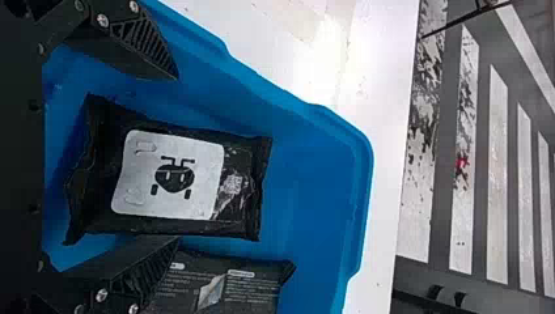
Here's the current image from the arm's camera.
Not the pixel distance, the real one: how far is the point at (490,151) from the printed package seen at (249,291)? No need to be exact. Approx. 133in.
I want to know how far the printed package seen at (249,291) is from the camera. No need to be exact. Approx. 9in.
Depth reading at the point at (419,72)? No need to be exact. Approx. 83in.
Verify: the point at (169,285) has smaller depth from the camera than the point at (331,190). Yes.
